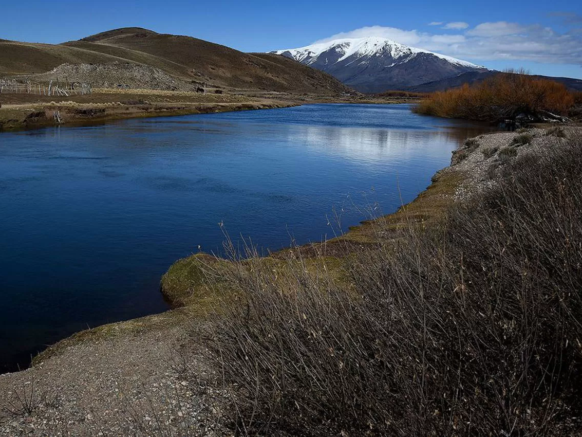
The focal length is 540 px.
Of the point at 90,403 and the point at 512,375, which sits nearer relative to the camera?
the point at 512,375

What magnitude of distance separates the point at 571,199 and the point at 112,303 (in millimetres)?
8828

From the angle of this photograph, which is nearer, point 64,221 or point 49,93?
point 64,221

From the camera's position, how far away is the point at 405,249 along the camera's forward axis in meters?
6.24

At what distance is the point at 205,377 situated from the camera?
649cm

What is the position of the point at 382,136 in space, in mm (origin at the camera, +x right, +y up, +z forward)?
(7826, 6995, 46567)

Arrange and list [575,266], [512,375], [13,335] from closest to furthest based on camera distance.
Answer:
[512,375], [575,266], [13,335]

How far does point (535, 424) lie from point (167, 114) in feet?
206

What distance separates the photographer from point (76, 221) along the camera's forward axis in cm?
1739

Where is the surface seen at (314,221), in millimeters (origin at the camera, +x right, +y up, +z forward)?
(780, -112, 18108)

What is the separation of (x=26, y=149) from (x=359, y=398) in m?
31.8

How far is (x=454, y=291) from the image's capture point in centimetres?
428

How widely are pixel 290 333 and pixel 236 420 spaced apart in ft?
2.52

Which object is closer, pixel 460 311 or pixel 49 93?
pixel 460 311

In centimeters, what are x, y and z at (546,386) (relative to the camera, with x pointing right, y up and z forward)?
(168, -111, 364)

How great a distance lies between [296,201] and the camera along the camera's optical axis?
2077 cm

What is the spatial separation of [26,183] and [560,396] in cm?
2241

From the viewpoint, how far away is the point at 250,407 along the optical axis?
178 inches

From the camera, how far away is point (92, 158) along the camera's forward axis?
2900 cm

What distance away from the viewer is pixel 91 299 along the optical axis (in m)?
11.5

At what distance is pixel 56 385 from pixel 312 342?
4.48 meters

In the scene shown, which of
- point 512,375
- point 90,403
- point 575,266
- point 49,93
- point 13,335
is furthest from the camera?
point 49,93

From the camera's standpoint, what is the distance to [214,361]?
17.6ft
